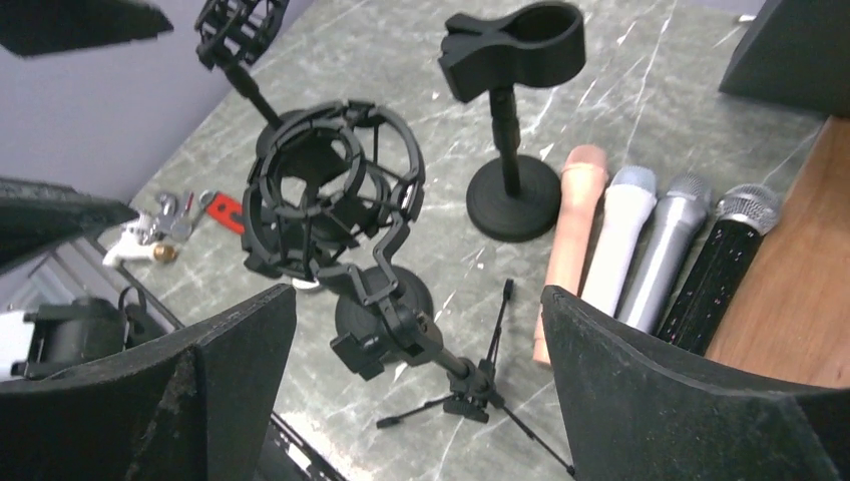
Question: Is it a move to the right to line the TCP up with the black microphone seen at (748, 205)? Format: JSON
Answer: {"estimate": true}

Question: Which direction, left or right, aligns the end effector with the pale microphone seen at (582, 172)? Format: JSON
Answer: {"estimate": "right"}

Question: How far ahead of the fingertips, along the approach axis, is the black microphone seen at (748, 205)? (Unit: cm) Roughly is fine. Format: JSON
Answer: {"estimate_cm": 20}

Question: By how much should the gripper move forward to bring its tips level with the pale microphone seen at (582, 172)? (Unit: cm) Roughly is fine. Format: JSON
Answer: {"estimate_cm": 26}

